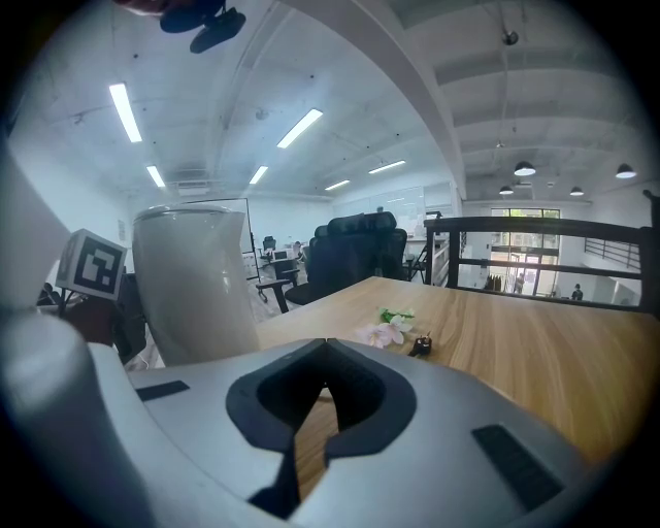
**Is it more than 2 m from the camera to point (433,145)? Format: JSON**
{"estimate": true}

**Is it more than 2.3 m from the camera to point (299,157)? Format: JSON**
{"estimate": true}

**Is it more than 1.8 m from the camera to point (338,152)? Format: JSON**
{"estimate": true}

**Is it more than 9 m from the camera to point (406,151)? Format: JSON**
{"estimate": false}

**Is it more than 10 m from the camera to point (274,194)? Format: JSON**
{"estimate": false}

**Is it more than 4 m from the camera to point (359,202)? Format: JSON**
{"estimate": true}

